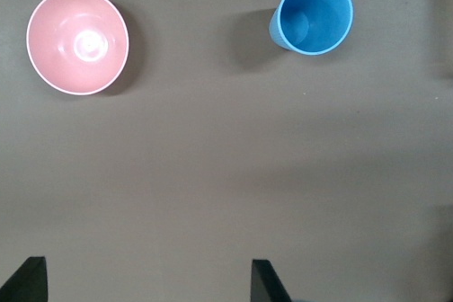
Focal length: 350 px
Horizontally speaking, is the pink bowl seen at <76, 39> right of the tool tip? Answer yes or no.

No.

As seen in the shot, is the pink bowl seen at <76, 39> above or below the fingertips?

Above.

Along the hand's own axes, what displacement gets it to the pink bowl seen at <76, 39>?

5.0 inches to the left, 6.4 inches up, 13.8 inches forward.

